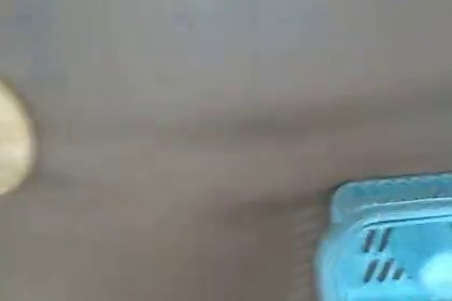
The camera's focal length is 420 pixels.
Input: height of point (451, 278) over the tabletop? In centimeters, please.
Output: 8.3
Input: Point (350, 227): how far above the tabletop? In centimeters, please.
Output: 15.2
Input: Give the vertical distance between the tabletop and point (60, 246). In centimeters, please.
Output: 0.0
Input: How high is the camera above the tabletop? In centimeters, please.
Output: 45.1
